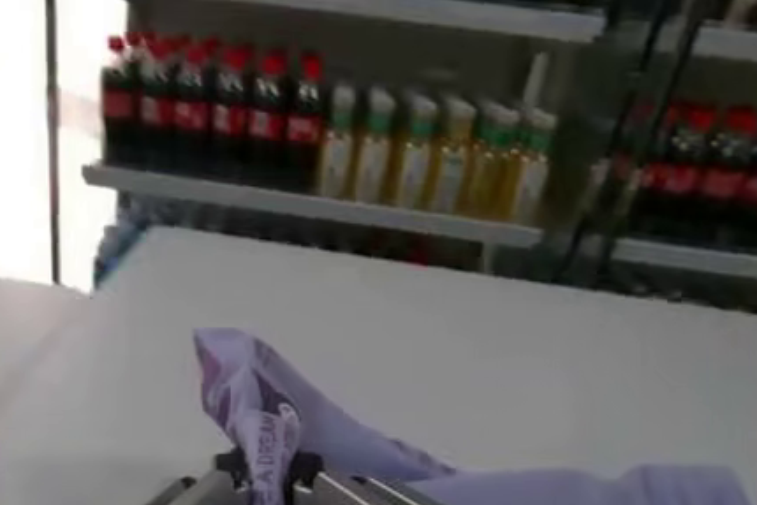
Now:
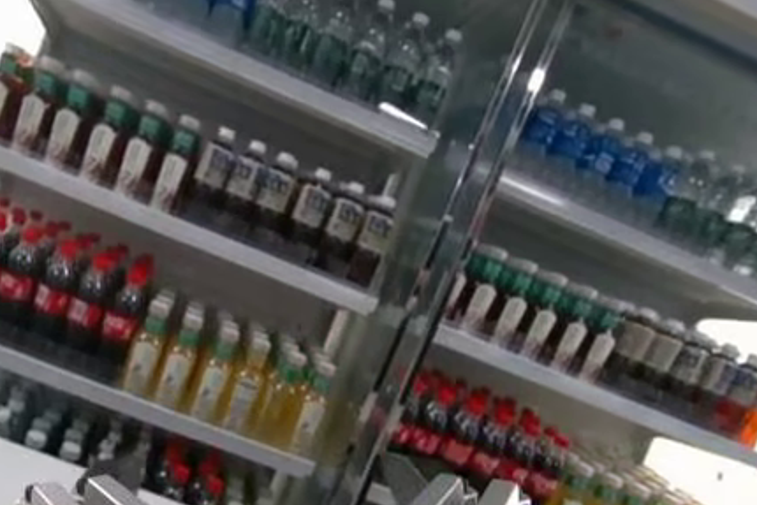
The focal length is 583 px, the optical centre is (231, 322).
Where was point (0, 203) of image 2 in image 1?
[145, 36]
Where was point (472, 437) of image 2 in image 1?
[743, 161]
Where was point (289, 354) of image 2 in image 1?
[497, 115]
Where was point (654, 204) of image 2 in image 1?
out of view
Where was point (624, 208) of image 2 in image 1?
out of view
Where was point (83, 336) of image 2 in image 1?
[270, 149]
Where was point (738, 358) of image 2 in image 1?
out of view
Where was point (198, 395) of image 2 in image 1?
[401, 183]
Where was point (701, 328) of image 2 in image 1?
out of view
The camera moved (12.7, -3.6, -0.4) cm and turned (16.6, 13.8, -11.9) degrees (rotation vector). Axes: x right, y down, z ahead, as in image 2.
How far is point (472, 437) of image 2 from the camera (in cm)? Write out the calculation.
Same point in image 1: (743, 161)
Lens distortion: small
Corrected for the turn = (743, 161) rotated by (-16.6, -13.8, 11.9) degrees = (533, 422)
Disparity in x = 533 - 472 = 61 px
Pixels from centre = 533 - 231 = 302 px
Depth = (focal length * move right - pixels from centre * move ahead) / disparity = (583 * 12.7 - 302 * (-0.4)) / 61 = (7404.1 - (-120.8)) / 61 = 7524.9 / 61 = 123.4 cm
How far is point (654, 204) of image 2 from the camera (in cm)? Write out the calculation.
Same point in image 1: out of view, so can't triangulate
Depth by eye: about 127.6 cm
